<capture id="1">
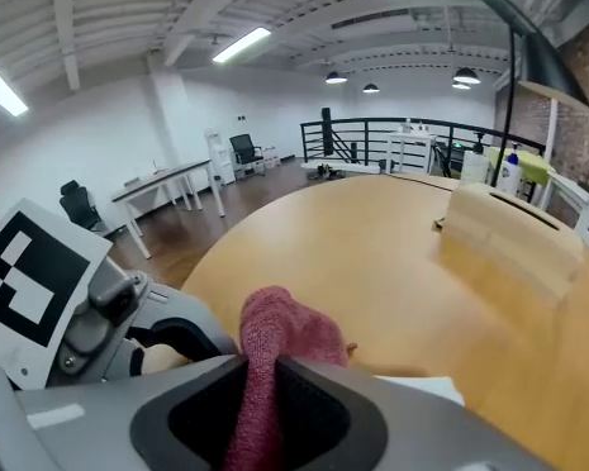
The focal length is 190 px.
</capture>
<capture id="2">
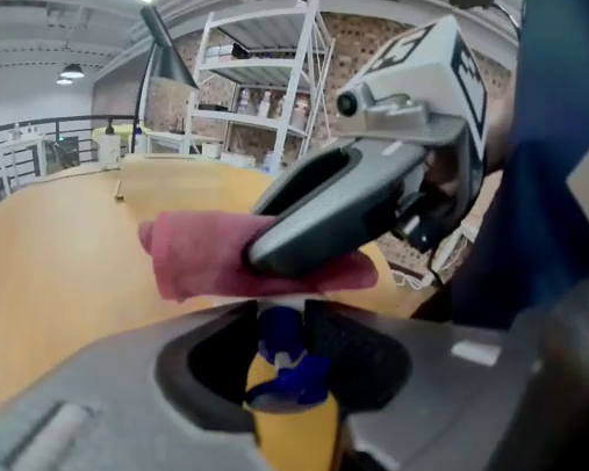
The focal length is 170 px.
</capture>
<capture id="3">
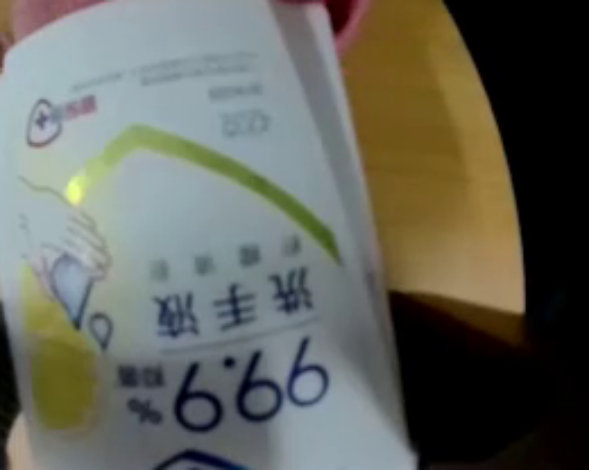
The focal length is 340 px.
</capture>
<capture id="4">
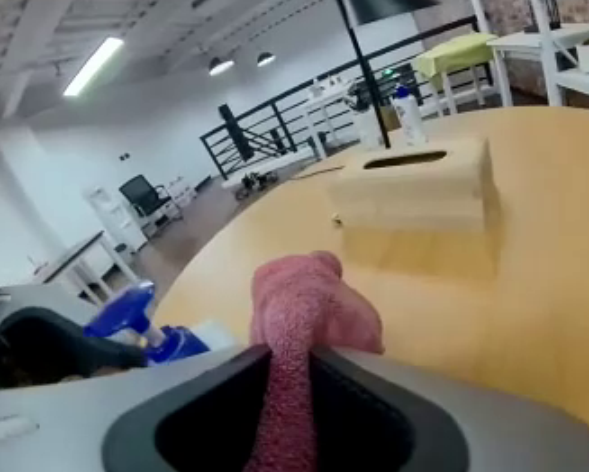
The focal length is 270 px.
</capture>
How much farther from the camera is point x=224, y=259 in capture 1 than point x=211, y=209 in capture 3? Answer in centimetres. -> 24.6cm
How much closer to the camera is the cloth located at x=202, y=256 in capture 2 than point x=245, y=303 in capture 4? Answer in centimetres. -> 32.7cm
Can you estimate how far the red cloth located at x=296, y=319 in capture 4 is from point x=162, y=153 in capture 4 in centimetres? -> 526.4cm
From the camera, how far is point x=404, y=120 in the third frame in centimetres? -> 13.2cm
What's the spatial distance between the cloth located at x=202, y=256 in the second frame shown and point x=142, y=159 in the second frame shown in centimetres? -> 37.1cm
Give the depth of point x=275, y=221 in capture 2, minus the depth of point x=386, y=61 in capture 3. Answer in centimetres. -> -3.1cm
